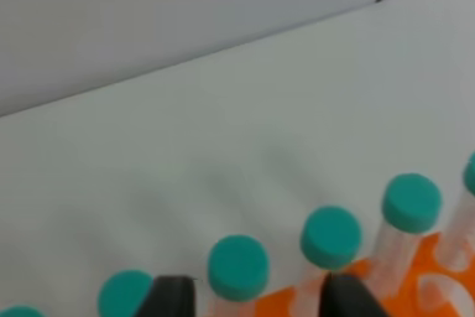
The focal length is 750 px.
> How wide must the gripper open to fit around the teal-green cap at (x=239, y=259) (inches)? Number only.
0.8
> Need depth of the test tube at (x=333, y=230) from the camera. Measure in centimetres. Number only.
25.4
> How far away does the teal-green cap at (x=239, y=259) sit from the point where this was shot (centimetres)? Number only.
24.5
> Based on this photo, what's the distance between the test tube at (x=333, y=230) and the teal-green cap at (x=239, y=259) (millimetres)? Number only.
34
